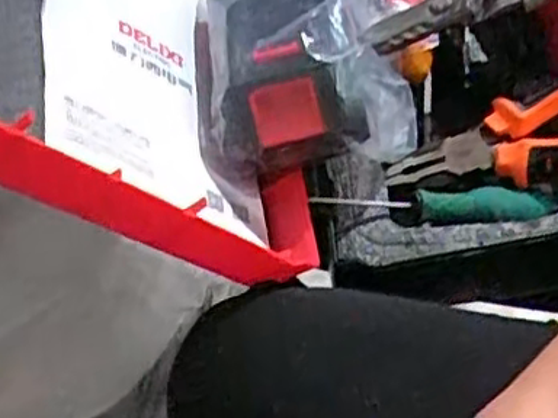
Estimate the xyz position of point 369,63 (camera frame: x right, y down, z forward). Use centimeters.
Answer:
(5.3, -8.5, 49.2)

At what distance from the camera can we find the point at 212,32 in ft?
1.484

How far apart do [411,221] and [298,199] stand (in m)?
0.063

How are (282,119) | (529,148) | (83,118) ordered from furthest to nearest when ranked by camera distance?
1. (529,148)
2. (282,119)
3. (83,118)

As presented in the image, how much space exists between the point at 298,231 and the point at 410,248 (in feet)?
0.196

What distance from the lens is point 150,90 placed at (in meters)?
0.449

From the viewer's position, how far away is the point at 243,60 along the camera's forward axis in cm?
43.7

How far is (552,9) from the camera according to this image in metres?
0.467

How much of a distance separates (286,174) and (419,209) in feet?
0.245

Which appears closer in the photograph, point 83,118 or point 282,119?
point 83,118

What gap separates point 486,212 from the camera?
0.460 metres

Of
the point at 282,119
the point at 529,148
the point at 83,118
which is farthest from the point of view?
the point at 529,148

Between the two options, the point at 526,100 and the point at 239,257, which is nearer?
the point at 239,257

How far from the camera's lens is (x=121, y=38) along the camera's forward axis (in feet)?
1.413

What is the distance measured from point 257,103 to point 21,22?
11.6 centimetres

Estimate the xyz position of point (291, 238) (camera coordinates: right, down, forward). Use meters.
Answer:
(0.007, 0.016, 0.455)

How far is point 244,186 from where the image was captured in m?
0.450

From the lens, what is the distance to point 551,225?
1.465ft

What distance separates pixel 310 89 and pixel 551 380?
0.177 m

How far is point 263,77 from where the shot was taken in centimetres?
42.7

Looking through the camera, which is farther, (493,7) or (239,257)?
(493,7)

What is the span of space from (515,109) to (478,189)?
0.166 ft

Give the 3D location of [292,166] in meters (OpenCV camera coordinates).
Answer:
(0.007, -0.022, 0.439)
